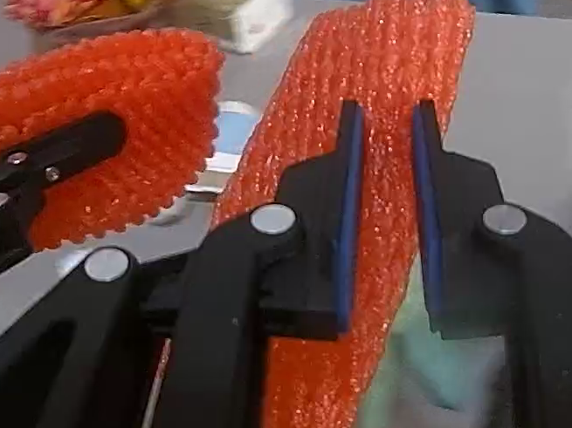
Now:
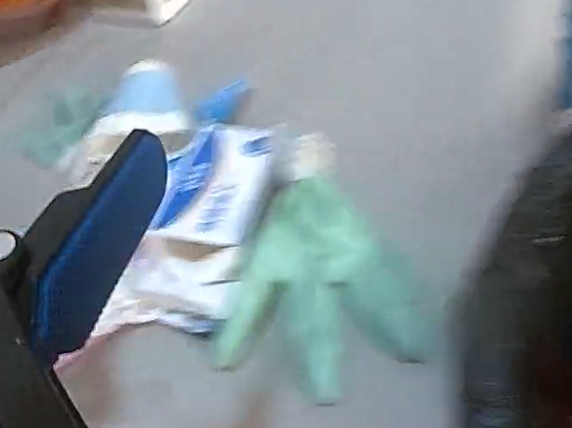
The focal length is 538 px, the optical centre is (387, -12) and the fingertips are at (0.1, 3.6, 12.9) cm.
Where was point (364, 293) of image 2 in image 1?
[416, 347]
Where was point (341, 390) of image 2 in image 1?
[383, 424]
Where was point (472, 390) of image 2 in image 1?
out of view
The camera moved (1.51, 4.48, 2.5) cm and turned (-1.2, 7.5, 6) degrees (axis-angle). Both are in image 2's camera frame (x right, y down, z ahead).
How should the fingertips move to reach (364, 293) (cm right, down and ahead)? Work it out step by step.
Same point in image 1: (416, 347)
Lens distortion: too large to triangulate
Depth by eye ≈ 23.2 cm
Right of the camera ≈ -1.1 cm
Down from the camera ≈ 15.0 cm
Offset = (right, down, depth) − fingertips = (-1.1, 15.0, 23.2) − (0.1, 3.6, 12.9) = (-1.2, 11.4, 10.3) cm
Would closing now pinch that exact spot? no
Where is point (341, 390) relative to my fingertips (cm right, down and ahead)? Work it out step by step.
Same point in image 1: (383, 424)
Lens distortion: too large to triangulate
Depth by eye ≈ 19.6 cm
Right of the camera ≈ -2.1 cm
Down from the camera ≈ 18.7 cm
Offset = (right, down, depth) − fingertips = (-2.1, 18.7, 19.6) − (0.1, 3.6, 12.9) = (-2.2, 15.1, 6.7) cm
Would closing now pinch that exact spot? no
